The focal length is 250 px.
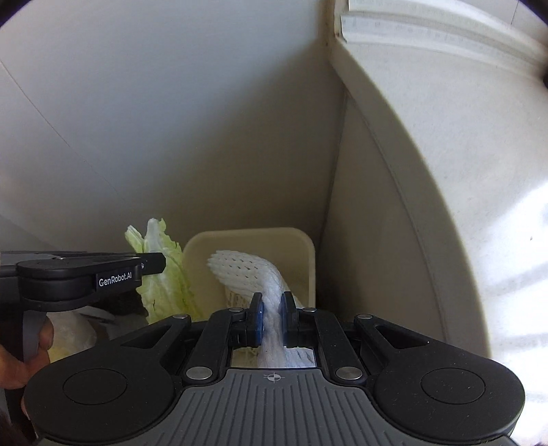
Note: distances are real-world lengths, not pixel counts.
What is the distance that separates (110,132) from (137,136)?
0.116ft

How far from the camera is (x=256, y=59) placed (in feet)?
0.668

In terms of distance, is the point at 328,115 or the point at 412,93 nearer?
the point at 412,93

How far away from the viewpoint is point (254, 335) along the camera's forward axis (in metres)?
0.089

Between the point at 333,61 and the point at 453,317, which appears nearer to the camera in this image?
the point at 453,317

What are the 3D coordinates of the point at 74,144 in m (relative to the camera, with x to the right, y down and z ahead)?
(-0.255, -0.118, 0.229)

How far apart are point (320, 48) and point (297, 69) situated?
0.034 meters

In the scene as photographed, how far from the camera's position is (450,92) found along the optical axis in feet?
0.517

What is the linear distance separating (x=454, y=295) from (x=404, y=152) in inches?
3.55

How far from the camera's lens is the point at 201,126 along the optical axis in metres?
0.268

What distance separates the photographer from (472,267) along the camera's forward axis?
0.107 metres

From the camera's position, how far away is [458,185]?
0.124m

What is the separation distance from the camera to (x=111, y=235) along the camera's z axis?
420 millimetres

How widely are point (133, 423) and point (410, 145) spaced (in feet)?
0.585

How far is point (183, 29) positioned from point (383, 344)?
26.2 cm

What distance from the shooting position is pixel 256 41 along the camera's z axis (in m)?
0.185

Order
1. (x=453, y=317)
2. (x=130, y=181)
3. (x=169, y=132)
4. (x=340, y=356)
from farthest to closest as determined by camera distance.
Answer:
(x=130, y=181), (x=169, y=132), (x=453, y=317), (x=340, y=356)

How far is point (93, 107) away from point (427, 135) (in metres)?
0.318

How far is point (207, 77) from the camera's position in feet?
0.695

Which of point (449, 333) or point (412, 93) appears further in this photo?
point (412, 93)

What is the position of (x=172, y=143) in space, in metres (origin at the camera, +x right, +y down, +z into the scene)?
(-0.129, -0.116, 0.278)

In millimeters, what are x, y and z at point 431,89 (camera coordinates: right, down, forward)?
(132, -126, 158)

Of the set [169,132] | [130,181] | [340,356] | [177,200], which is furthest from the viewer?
[177,200]
